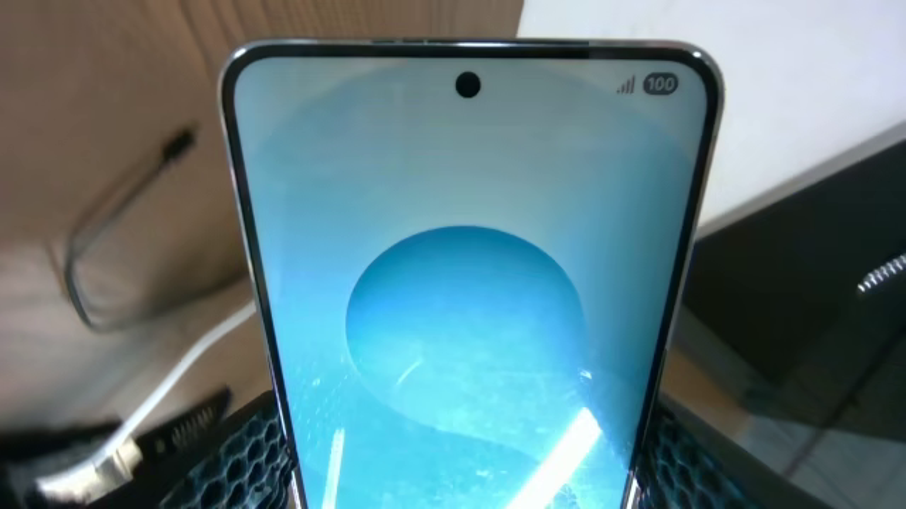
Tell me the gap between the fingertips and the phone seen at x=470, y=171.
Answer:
5.4 centimetres
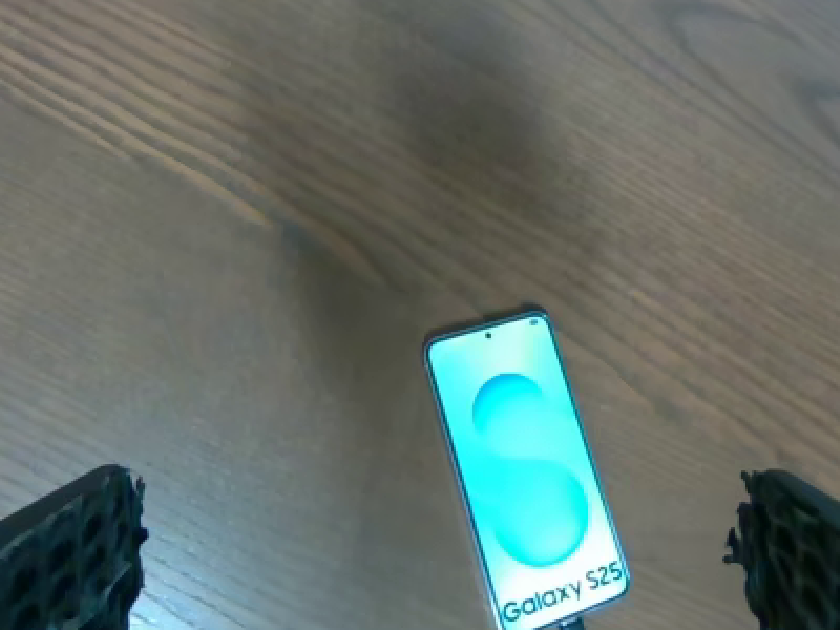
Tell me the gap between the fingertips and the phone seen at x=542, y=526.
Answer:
25.8 centimetres
